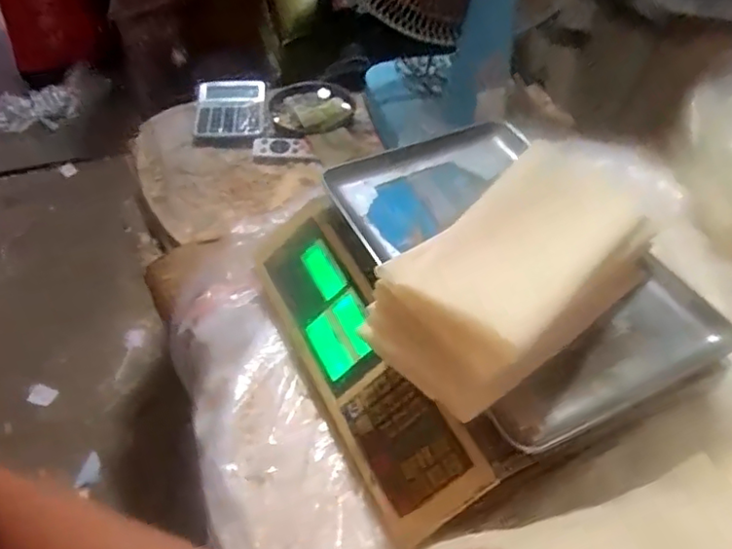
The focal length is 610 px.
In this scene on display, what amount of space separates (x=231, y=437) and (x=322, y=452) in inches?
3.45

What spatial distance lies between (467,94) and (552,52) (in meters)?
0.216

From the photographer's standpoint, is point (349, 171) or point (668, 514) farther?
point (349, 171)

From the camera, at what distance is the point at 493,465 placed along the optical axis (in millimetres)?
458

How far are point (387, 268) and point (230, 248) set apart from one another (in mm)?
301

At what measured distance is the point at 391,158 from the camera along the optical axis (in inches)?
25.10

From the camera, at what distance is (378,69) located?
37.61 inches

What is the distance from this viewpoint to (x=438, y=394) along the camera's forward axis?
46.0 centimetres

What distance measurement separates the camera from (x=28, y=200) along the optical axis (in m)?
1.497

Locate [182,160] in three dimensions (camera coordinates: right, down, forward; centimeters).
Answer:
(-26.3, -16.4, 85.9)

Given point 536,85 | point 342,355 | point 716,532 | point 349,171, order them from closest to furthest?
point 716,532, point 342,355, point 349,171, point 536,85

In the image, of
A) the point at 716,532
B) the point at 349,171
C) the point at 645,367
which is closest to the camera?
the point at 716,532

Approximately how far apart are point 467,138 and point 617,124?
0.494m

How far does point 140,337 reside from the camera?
1.271 metres

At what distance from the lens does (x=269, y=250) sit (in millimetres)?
654

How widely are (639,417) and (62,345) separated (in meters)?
1.030

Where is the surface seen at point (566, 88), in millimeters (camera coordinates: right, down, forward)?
(329, -308, 1031)

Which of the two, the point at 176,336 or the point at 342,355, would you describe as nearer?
the point at 342,355

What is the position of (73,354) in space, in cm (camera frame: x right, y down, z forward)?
(-56.1, 15.4, 113.9)

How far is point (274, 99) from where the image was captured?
983mm

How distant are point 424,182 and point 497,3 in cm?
31.8

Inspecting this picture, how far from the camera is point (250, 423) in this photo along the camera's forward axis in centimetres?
54.9

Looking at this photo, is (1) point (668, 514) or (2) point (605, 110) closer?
(1) point (668, 514)
